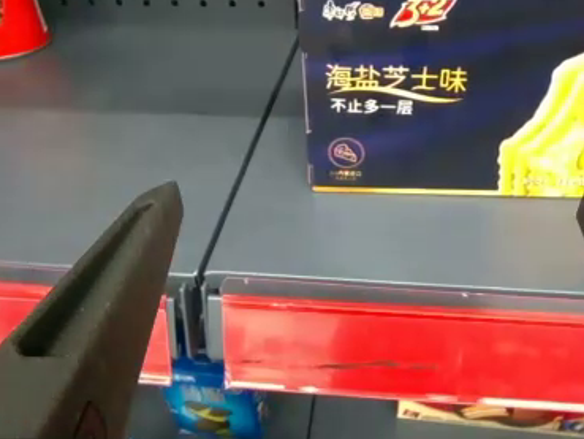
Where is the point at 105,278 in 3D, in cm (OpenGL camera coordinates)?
(-3.2, -1.0, -9.4)

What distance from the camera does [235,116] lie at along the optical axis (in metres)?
0.330

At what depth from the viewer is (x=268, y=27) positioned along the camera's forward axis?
1.454 ft

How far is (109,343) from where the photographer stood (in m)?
0.087

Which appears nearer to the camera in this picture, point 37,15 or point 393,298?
point 393,298

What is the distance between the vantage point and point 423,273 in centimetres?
21.3

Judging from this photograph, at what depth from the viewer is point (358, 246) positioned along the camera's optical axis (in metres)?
0.230

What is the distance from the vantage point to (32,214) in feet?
0.878

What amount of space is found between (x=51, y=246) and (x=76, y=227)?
0.048ft

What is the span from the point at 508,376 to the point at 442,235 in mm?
66

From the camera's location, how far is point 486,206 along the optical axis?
0.244 m

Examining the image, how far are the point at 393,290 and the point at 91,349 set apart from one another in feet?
0.479

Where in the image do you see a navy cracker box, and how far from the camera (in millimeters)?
(508, 75), 208 millimeters

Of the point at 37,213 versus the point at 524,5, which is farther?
the point at 37,213

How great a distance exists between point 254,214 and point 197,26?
266 mm

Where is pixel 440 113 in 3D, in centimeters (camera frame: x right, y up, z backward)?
(6.6, 4.7, -22.4)

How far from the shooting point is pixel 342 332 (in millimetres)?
212

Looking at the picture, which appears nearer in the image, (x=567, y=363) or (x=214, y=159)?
(x=567, y=363)
